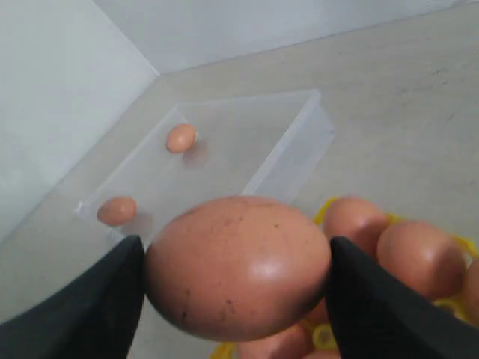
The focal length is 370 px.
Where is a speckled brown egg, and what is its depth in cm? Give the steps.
Position in the image: (180, 138)
Opposite edges: (169, 150), (193, 126)
Size in pixels = √((193 - 169)² + (150 - 126)²) = 34 px
Physical size ≈ 5.8 cm
Depth = focal length × physical size / size in pixels = 370 × 5.8 / 34 = 63.1 cm
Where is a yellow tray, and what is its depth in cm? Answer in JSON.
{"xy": [323, 338], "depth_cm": 21.9}
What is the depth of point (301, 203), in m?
0.37
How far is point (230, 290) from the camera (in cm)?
9.1
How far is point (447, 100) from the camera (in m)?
0.35
